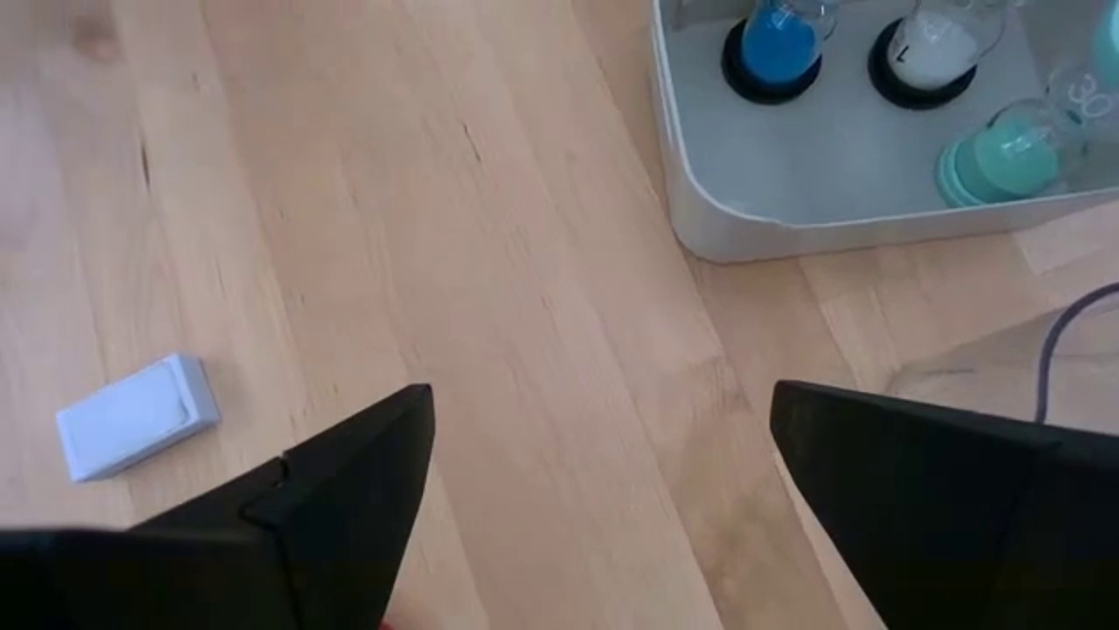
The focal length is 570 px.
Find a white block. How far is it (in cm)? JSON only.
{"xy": [149, 410], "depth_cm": 25.5}
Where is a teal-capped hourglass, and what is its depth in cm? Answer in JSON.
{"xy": [1020, 156], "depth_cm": 22.6}
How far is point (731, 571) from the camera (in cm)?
24.0
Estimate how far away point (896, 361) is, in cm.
25.1
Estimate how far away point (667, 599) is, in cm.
24.0
